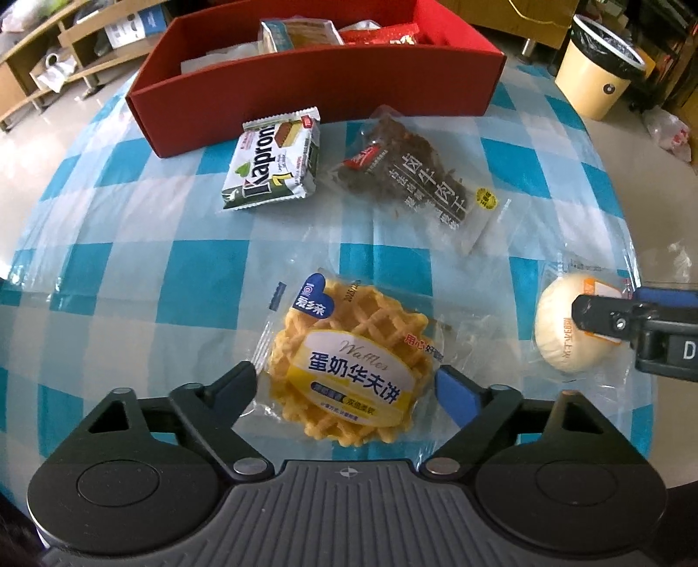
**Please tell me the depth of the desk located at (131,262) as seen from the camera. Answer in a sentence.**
The desk located at (131,262) is at a depth of 184 millimetres.

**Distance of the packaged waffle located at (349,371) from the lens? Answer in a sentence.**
The packaged waffle located at (349,371) appears at a camera distance of 135 millimetres.

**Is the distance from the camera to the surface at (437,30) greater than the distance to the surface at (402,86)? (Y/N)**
Y

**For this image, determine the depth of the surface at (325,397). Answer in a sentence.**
From where the picture was taken, the surface at (325,397) is about 133 millimetres away.

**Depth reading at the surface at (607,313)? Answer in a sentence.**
From the lens, the surface at (607,313) is about 119 millimetres away.

